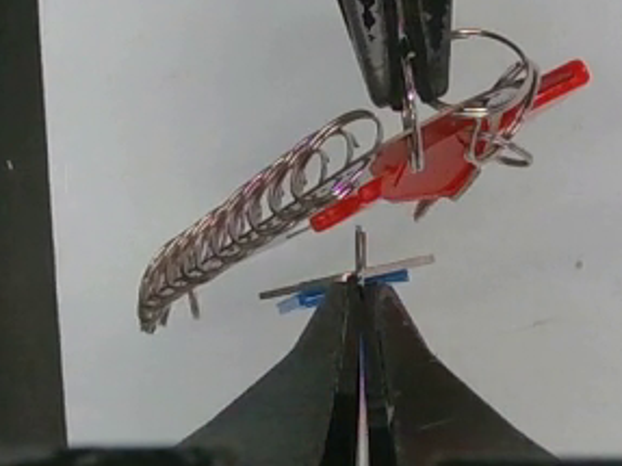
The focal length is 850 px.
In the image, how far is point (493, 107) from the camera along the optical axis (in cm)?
15.7

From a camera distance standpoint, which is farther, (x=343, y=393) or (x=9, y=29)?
(x=9, y=29)

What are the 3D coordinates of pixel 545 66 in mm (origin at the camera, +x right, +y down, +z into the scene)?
(119, -85, 420)

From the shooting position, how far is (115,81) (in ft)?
1.264

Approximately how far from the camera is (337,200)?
171mm

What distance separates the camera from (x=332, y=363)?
4.07 inches

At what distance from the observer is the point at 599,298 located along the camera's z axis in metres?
0.415

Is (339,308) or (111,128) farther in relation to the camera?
(111,128)

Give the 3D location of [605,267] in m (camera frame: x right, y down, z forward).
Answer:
(0.148, 0.017, 0.417)

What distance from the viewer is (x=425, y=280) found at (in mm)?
401

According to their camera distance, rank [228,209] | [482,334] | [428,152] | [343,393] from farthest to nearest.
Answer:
[482,334]
[228,209]
[428,152]
[343,393]

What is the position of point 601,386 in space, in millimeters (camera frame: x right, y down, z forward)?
(143, 76, 412)

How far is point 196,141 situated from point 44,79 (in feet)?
0.235

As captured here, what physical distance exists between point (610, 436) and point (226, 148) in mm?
233

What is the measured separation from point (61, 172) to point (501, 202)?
205 mm

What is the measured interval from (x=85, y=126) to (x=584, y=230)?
24.3 cm

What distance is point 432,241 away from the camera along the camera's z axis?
403mm

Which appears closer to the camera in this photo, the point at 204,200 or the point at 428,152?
the point at 428,152

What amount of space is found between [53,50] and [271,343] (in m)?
0.163

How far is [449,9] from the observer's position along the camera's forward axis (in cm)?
13.3

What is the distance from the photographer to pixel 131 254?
381 mm

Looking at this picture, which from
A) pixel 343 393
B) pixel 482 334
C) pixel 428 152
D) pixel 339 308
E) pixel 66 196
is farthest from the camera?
pixel 482 334
